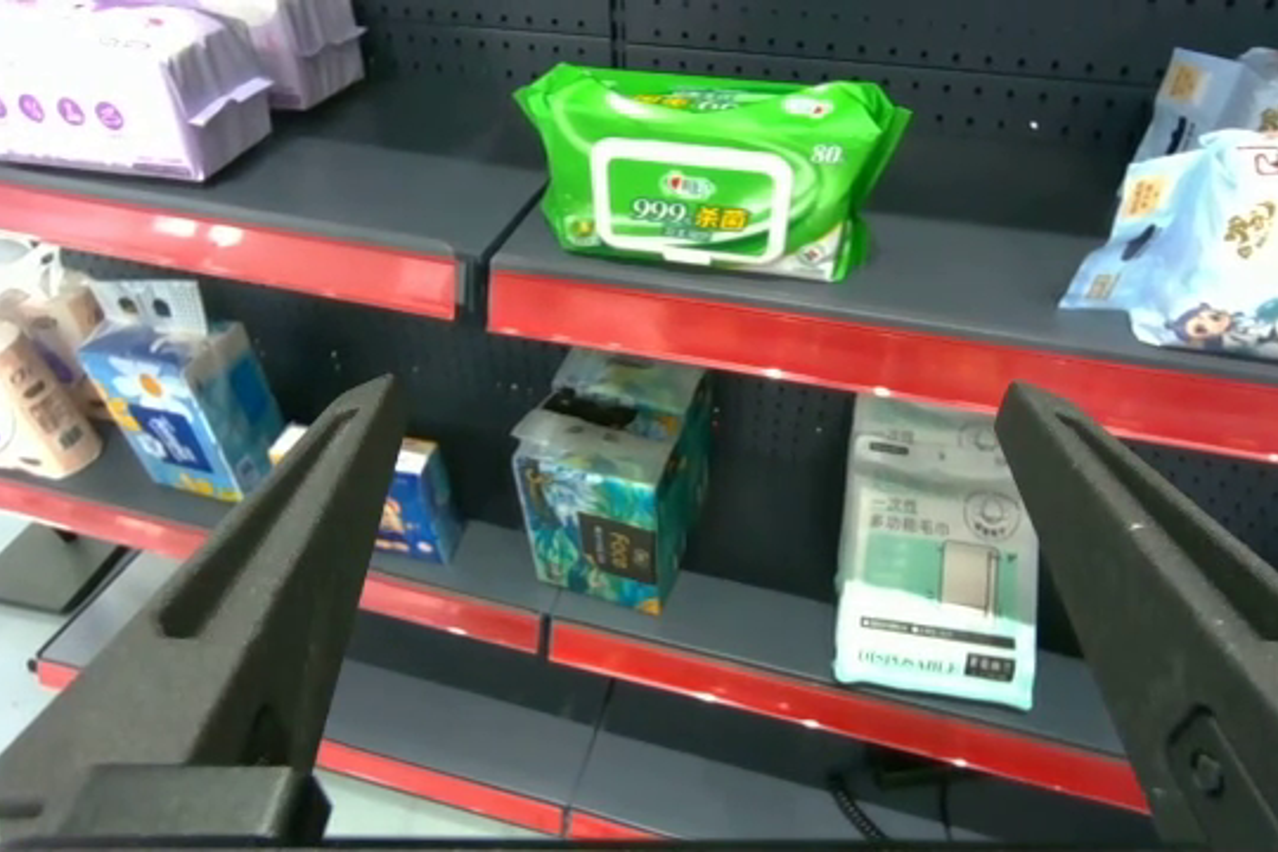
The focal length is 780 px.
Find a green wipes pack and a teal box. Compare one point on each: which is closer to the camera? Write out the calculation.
Green wipes pack: at (713, 173), depth: about 43.1 cm
Teal box: at (183, 389), depth: about 72.5 cm
Comparison: 43.1 < 72.5
Answer: green wipes pack
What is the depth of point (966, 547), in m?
0.709
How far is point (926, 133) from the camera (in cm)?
63.7
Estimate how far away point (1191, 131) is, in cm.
50.6
